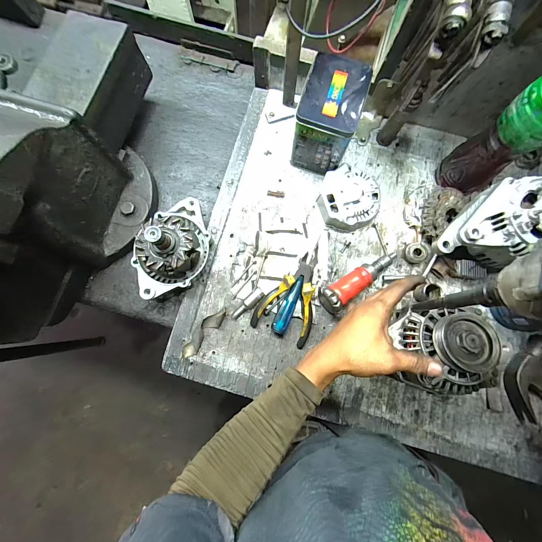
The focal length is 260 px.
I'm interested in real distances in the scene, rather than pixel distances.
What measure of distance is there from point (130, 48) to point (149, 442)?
1.432 m

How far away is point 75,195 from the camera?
38.7 centimetres

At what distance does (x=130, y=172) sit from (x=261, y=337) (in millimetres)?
388

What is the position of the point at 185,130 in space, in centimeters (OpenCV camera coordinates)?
(-18.2, -30.0, 56.3)

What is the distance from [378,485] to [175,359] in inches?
13.20

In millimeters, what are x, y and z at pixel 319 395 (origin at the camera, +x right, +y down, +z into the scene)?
(57, 148, 315)

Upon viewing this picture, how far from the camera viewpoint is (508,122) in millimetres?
356

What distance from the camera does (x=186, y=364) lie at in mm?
449

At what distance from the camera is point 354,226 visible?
474mm

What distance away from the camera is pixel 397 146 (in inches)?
20.64

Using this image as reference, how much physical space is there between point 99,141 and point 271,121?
1.002 ft

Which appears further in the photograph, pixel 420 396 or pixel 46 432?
pixel 46 432

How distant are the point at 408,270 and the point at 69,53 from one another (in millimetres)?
653

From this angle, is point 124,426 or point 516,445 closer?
point 516,445

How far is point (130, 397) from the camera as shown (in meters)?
1.294

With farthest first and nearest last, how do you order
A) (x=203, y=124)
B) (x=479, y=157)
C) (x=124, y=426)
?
(x=124, y=426) > (x=203, y=124) > (x=479, y=157)

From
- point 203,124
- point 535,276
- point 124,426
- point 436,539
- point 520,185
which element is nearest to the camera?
point 535,276

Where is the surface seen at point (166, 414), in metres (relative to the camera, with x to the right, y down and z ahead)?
(-0.488, 0.669, 1.233)

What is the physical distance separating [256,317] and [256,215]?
7.38 inches

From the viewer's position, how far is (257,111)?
21.26 inches

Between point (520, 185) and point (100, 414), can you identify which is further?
point (100, 414)

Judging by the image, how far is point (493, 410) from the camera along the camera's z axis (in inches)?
17.33

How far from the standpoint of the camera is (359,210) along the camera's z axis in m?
0.465
